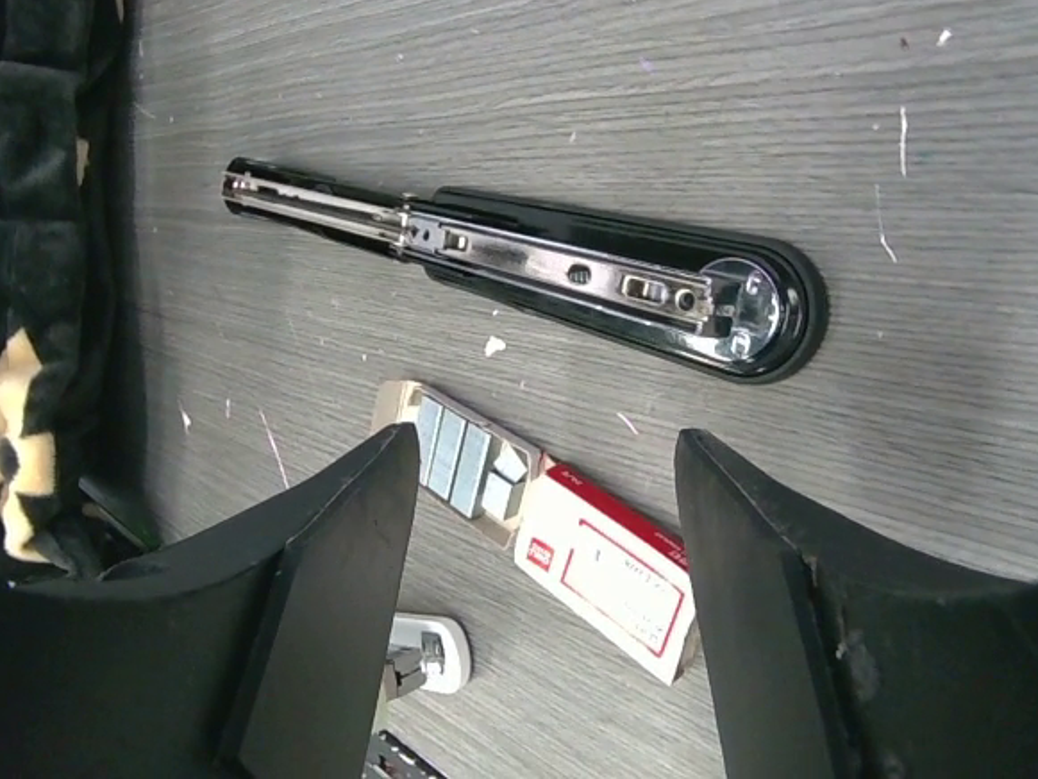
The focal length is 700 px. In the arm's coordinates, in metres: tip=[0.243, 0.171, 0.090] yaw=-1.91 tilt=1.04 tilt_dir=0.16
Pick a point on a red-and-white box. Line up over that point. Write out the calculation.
Red-and-white box: pixel (590, 547)
Where the gripper would land: (717, 414)
Offset right in the picture ≈ -0.040 m
Offset up in the picture ≈ -0.046 m
Picture right, in the arm's axes = (cos(yaw), sin(yaw)) = (cos(-1.91), sin(-1.91)) = (-0.333, -0.943)
Picture up, in the arm's axes = (-sin(yaw), cos(yaw)) = (0.943, -0.333)
Move = offset right * picture right + offset up * picture up = -0.040 * (-0.333, -0.943) + (-0.046) * (0.943, -0.333) = (-0.030, 0.053) m
Goal = tip + move = (0.243, 0.171) + (-0.030, 0.053) = (0.213, 0.224) m
Length of the move = sqrt((-0.030)^2 + 0.053^2) = 0.061 m
Lined up before moving (within 0.02 m)? 0.061 >= 0.02, so no
